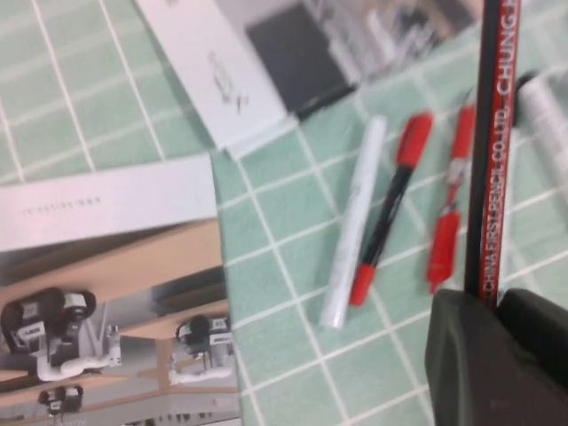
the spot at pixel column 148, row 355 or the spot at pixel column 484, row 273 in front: the spot at pixel column 484, row 273
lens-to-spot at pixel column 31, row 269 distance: 36 centimeters
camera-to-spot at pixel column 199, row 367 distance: 34 centimeters
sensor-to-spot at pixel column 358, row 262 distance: 35 centimeters
